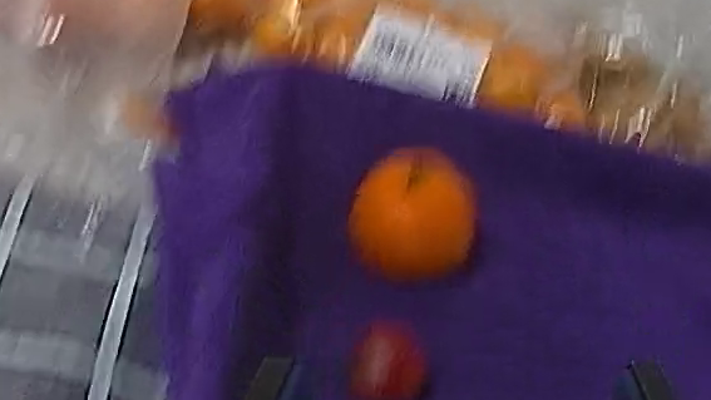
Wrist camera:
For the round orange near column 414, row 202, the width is 4 cm.
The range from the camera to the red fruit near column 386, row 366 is 21 cm.
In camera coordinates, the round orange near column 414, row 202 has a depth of 25 cm.
